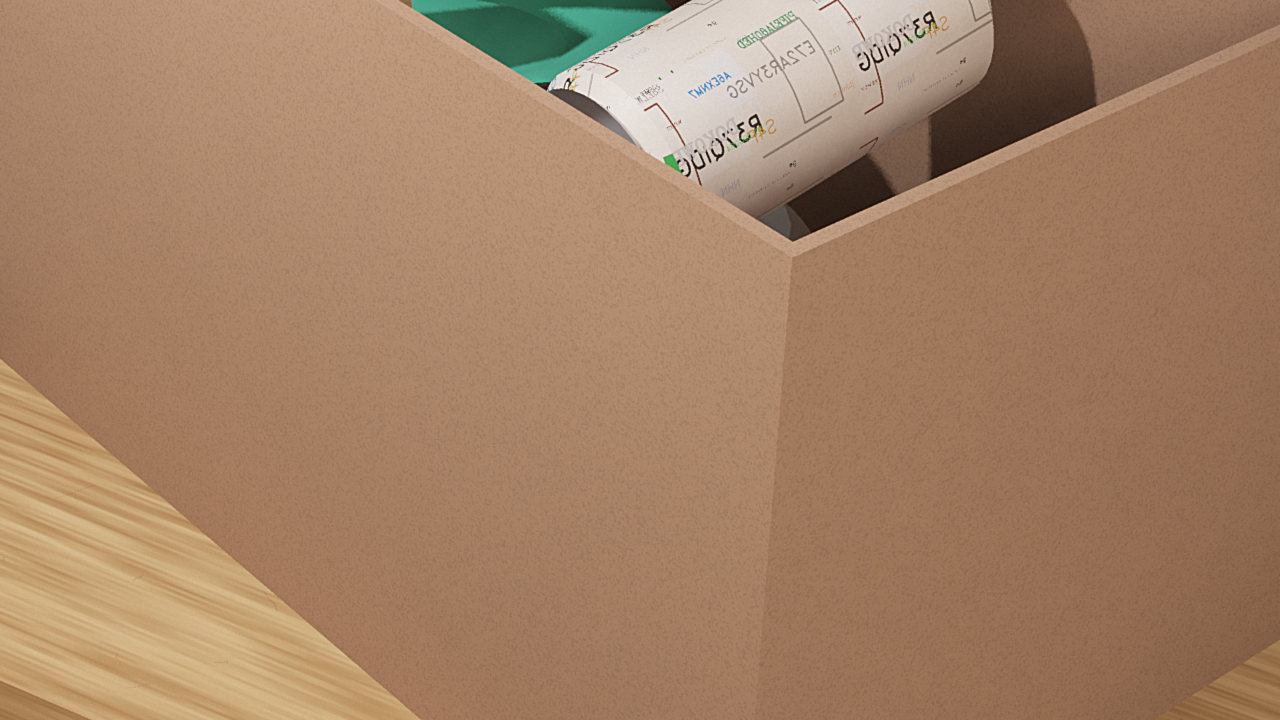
I'd like the distance from the camera to the spot at <3, 351>.
=> around 947 mm
Range to the spot at <713, 432>?
=> around 653 mm
How long would a straight line from the spot at <713, 432> to the jar at <780, 86> be?
=> around 182 mm
Work out how far the spot at <955, 652> is from the camera's viewpoint.
=> around 731 mm
Depth to the jar at <780, 86>, please.
=> around 808 mm
Estimate the camera's range to the spot at <357, 499>.
=> around 795 mm
The spot at <1033, 598> — depth?
=> around 745 mm
What is the distance between the camera and the spot at <1186, 668>?
=> around 823 mm
